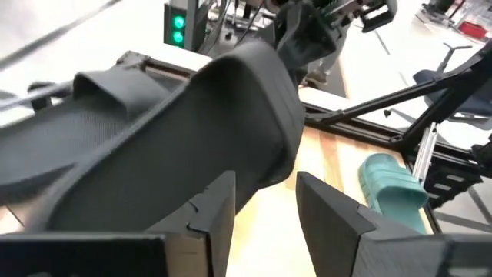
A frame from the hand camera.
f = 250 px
**Question:** If the camera panned right, would the black slide at (44, 141)'s distance from the centre of the view grow?
a) yes b) no
**Answer:** a)

**Question:** From the viewpoint of someone looking back toward the camera, is the black slide at (44, 141) left of the strap at (132, 88)?
a) yes b) no
**Answer:** b)

**Question:** Would you be wrong to say the strap at (132, 88) is in neither the centre nor the left of the picture?
a) yes b) no
**Answer:** a)

